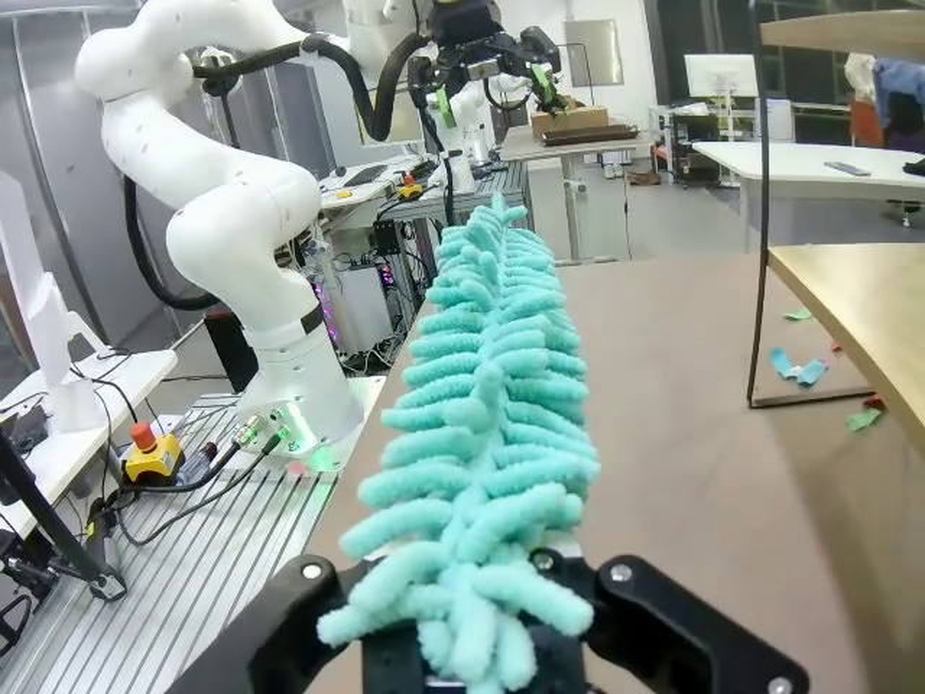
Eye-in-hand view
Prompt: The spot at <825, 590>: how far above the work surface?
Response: ~0.0cm

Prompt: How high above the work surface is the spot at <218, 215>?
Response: ~23.8cm

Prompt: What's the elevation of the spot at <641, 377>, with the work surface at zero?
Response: ~0.0cm

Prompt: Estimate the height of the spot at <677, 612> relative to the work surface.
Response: ~22.5cm

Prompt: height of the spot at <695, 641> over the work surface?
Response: ~22.6cm

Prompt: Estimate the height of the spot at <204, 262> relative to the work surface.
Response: ~19.2cm

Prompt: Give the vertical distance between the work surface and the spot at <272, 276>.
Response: ~13.6cm

